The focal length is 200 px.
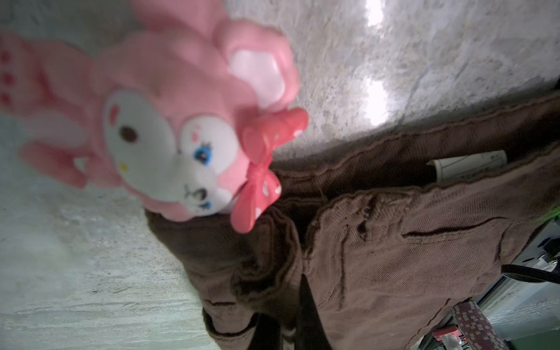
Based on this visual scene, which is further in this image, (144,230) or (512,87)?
(144,230)

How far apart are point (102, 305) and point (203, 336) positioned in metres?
0.140

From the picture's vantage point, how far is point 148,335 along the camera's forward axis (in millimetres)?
232

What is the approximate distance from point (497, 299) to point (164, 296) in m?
0.462

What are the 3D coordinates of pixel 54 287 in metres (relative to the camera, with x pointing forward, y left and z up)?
(0.144, 0.171, -0.079)

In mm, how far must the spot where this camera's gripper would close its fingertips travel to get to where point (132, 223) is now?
94

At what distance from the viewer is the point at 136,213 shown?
109 millimetres

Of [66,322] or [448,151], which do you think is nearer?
[448,151]

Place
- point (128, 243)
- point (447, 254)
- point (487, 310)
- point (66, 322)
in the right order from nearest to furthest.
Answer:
point (128, 243) → point (447, 254) → point (66, 322) → point (487, 310)

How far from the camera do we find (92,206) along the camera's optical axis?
10.2 centimetres

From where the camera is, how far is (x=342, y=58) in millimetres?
74

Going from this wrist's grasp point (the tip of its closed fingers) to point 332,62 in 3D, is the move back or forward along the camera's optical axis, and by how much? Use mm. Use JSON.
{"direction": "back", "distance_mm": 20}

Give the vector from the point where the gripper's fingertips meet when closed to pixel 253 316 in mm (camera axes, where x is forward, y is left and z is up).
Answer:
(38, 22, -40)

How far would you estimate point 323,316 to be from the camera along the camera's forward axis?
0.659 ft

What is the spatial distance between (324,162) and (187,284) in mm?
155

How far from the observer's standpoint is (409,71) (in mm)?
79

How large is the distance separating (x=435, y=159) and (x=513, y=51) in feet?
0.157

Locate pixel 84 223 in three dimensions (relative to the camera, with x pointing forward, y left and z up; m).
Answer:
(0.109, 0.113, -0.027)

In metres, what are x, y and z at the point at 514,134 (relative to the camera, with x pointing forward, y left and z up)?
(0.098, -0.114, 0.018)

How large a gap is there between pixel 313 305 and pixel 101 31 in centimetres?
11.1

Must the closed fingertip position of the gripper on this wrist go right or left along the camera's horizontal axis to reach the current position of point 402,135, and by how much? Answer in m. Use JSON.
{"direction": "right", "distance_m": 0.056}

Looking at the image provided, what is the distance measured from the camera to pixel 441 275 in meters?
0.185

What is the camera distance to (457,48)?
76 millimetres

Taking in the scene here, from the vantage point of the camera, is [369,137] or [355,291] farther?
[355,291]

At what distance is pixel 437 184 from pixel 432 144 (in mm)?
19

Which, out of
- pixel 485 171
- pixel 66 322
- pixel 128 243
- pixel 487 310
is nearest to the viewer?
pixel 485 171

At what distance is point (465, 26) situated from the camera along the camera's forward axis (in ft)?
0.235
